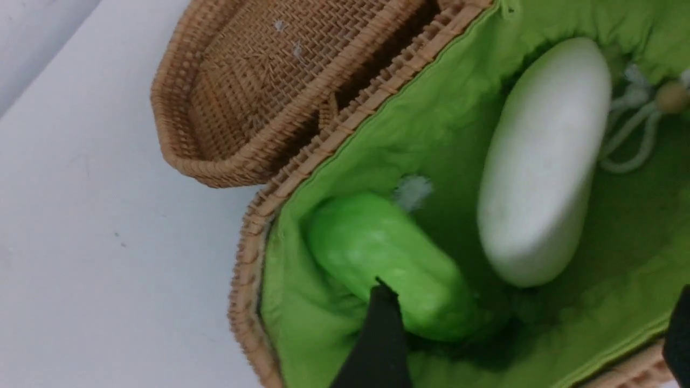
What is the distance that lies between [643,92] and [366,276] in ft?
0.575

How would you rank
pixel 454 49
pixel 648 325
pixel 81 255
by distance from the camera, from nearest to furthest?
pixel 648 325 → pixel 454 49 → pixel 81 255

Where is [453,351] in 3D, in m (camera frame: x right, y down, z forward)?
(0.056, 0.080, 0.259)

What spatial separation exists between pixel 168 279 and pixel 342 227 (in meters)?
0.221

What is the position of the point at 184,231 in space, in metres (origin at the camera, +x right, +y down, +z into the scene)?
(-0.135, 0.026, 0.402)

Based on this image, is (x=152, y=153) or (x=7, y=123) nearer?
(x=152, y=153)

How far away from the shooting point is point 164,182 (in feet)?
1.351

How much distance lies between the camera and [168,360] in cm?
40.0

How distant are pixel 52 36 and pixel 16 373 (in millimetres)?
323

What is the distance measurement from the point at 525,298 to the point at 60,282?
1.324 ft

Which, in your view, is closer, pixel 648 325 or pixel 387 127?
pixel 648 325

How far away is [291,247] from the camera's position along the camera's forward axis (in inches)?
9.76

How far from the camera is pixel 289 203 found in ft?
0.802

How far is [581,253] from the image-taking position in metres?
0.257

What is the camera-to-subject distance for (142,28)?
16.83 inches

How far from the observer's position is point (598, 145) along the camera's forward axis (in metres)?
0.249

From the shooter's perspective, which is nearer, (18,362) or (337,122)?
(337,122)

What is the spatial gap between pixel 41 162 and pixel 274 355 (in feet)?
1.174

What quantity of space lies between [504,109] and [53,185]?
1.341 ft

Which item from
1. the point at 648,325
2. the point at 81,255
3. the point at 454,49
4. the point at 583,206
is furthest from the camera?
the point at 81,255

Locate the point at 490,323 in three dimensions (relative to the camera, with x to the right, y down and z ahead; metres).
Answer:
(0.077, 0.067, 0.264)

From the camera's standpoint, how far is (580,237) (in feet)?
0.836

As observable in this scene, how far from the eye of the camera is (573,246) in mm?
254
